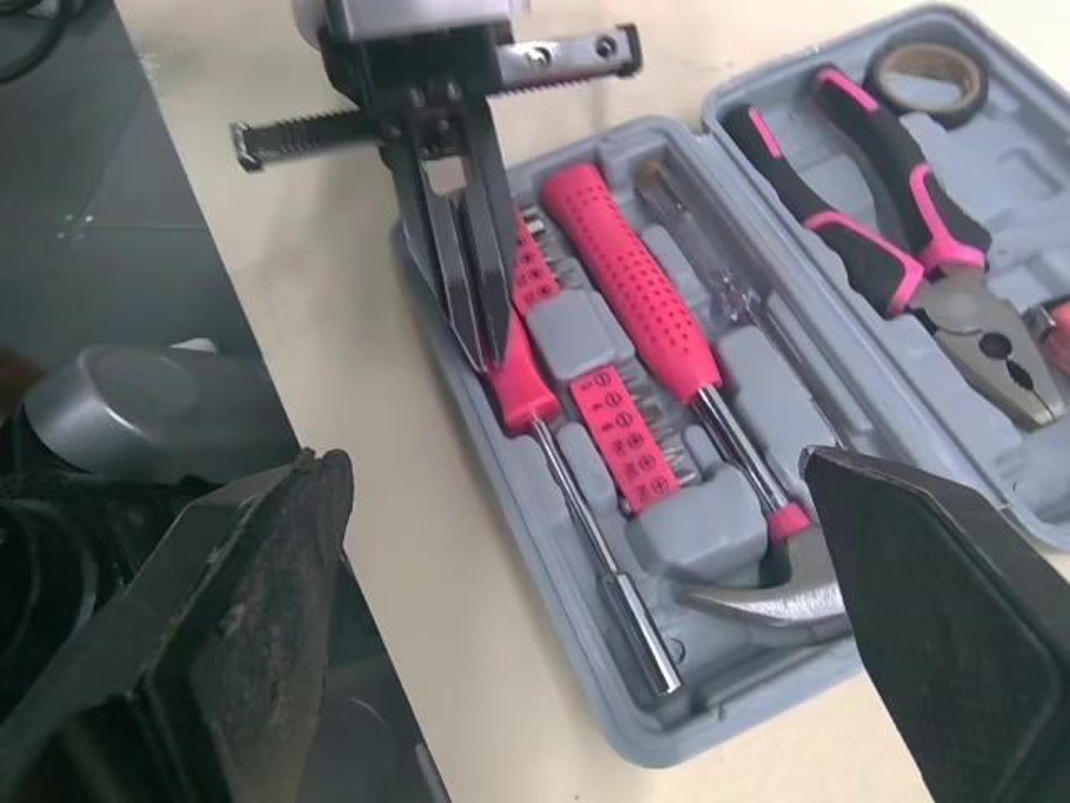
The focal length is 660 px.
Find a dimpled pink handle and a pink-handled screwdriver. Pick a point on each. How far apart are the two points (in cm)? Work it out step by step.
Dimpled pink handle: pixel (644, 300), depth ~ 21.8 cm
Pink-handled screwdriver: pixel (529, 402), depth ~ 20.7 cm
Offset across the image ~ 5.1 cm
Depth offset = 21.8 - 20.7 = 1.1 cm
Straight-line distance = sqrt(offset across the image**2 + depth offset**2) = sqrt(5.1**2 + 1.1**2) = 5.2 cm
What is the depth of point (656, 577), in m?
0.190
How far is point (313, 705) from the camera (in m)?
0.080
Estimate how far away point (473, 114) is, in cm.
18.9
